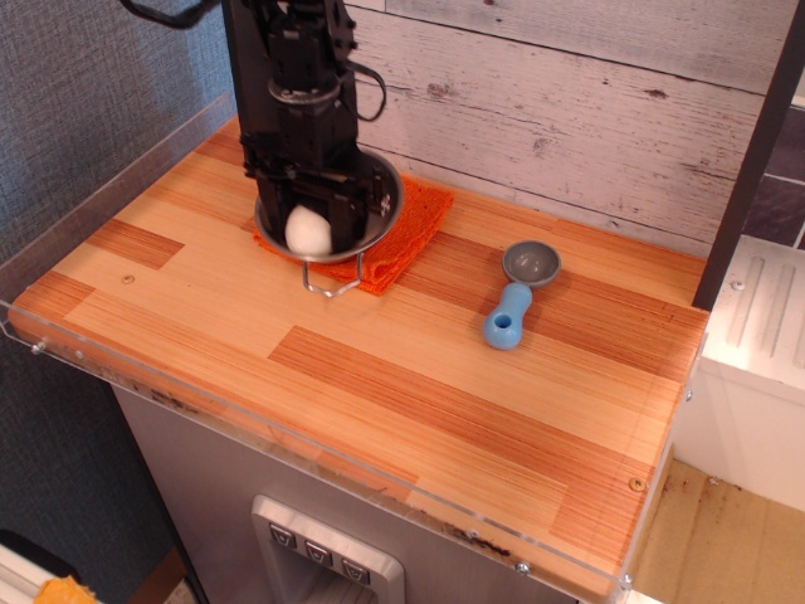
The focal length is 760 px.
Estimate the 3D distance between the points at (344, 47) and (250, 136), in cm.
9.1
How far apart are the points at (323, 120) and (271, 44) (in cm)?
5.0
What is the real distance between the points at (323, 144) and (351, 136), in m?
0.035
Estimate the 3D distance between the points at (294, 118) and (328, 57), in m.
0.041
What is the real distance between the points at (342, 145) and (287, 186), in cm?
4.5
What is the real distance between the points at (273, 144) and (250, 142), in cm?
1.4
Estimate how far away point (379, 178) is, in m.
0.448
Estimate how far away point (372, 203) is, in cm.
46.1
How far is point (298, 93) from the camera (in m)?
0.426
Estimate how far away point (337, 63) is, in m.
0.422
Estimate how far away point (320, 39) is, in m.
0.407
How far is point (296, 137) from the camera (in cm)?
44.9
